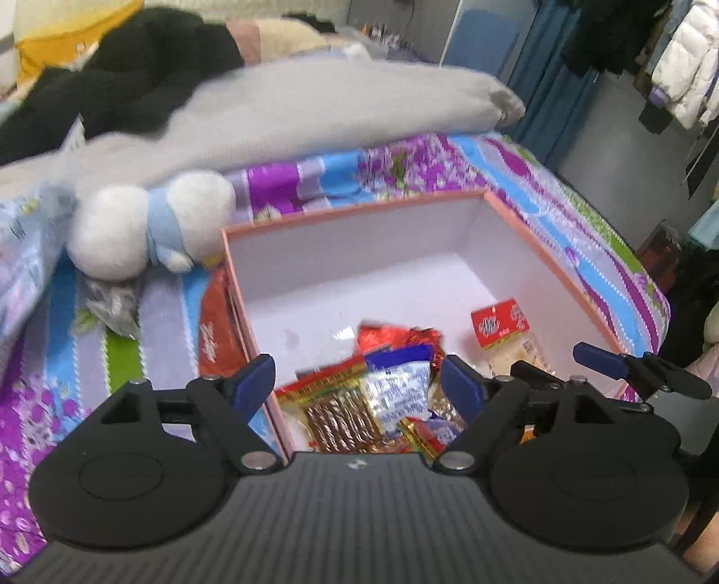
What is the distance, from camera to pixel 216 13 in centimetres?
110.0

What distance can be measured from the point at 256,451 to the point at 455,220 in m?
0.41

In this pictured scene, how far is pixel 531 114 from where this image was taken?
190.0 centimetres

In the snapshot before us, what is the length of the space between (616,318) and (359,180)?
1.664ft

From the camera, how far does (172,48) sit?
1.695 ft

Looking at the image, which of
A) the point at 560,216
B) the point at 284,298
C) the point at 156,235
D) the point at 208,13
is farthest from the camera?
the point at 208,13

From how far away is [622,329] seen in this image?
0.45m

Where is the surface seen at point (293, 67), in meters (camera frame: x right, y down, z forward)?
(-0.163, -0.527, 0.698)

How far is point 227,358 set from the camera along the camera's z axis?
12.07 inches

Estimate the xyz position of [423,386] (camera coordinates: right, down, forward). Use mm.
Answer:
(60, 98, 300)

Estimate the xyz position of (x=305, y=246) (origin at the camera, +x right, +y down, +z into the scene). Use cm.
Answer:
(-5.5, -3.5, 34.2)

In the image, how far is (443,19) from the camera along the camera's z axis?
1.40 meters

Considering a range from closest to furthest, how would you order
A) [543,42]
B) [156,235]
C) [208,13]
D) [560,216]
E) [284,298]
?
[156,235] < [284,298] < [560,216] < [208,13] < [543,42]

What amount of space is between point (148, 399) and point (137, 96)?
665 mm

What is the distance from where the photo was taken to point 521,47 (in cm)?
168.8

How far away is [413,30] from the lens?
1578 mm

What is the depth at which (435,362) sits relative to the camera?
0.33 metres

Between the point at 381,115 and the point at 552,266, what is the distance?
44.4cm

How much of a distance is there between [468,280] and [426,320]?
0.10 meters

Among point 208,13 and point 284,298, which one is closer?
point 284,298

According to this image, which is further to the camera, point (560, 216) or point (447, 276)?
point (560, 216)

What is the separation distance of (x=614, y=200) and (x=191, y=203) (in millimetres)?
2399

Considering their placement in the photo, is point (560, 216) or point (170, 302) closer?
point (170, 302)
